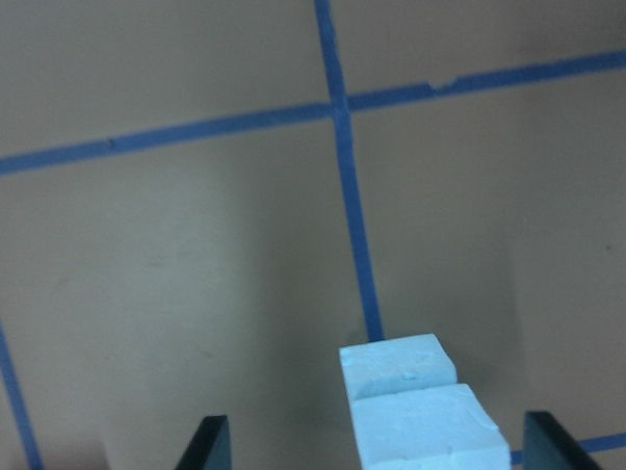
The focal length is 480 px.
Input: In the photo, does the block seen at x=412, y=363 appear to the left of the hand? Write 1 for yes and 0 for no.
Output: 0
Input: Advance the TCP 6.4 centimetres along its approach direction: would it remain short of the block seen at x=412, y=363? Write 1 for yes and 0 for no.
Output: 1
